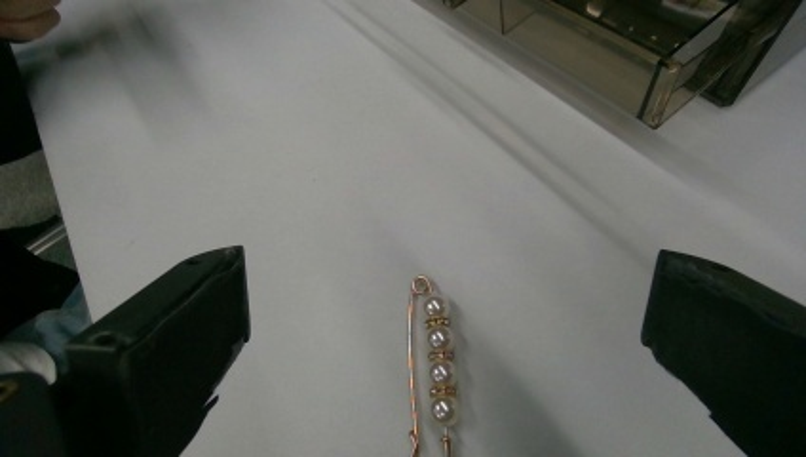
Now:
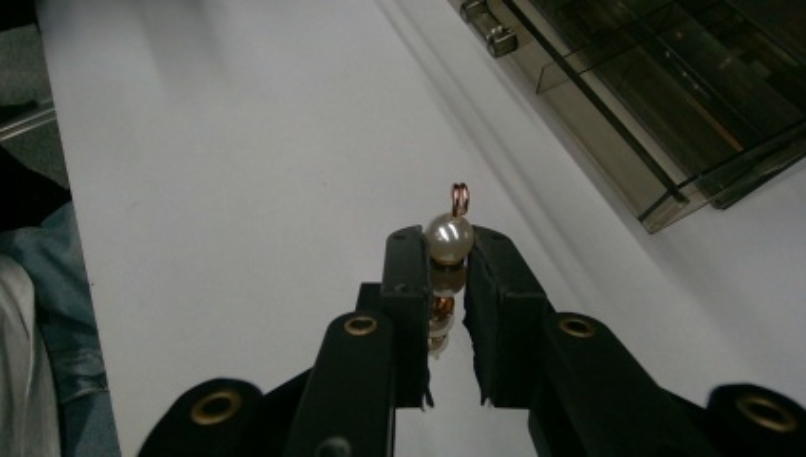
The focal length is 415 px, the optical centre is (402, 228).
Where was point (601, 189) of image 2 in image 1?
[594, 118]
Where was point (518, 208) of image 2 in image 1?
[512, 156]
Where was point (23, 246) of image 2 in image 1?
[43, 328]
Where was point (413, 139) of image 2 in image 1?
[393, 119]
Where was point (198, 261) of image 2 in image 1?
hidden
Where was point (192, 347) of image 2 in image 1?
hidden
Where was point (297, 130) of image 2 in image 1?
[279, 138]
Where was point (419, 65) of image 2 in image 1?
[386, 54]
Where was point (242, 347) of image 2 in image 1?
[255, 356]
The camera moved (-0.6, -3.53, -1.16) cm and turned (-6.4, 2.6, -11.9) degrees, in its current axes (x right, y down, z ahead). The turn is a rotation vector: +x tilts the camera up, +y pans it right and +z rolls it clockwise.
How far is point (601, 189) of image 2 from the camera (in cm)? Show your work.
Same point in image 1: (594, 118)
Lens distortion: small
With the camera's turn undone = (594, 118) rotated by (6.4, -2.6, 11.9) degrees = (601, 111)
Parallax in y = 111 - 189 = -78 px
Pixels from centre = 111 - 228 = -117 px
Depth = (focal length × move down - pixels from centre × move ahead) / parallax = (415 × (-3.53) - (-117) × (-1.16)) / (-78) = (-1464.95 - 135.72) / (-78) = -1600.67 / (-78) = 20.5 cm
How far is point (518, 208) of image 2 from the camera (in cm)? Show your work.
Same point in image 1: (512, 156)
Lens distortion: small
With the camera's turn undone = (512, 156) rotated by (6.4, -2.6, 11.9) degrees = (512, 131)
Parallax in y = 131 - 208 = -77 px
Pixels from centre = 131 - 228 = -97 px
Depth = (focal length × move down - pixels from centre × move ahead) / parallax = (415 × (-3.53) - (-97) × (-1.16)) / (-77) = (-1464.95 - 112.52) / (-77) = -1577.47 / (-77) = 20.5 cm
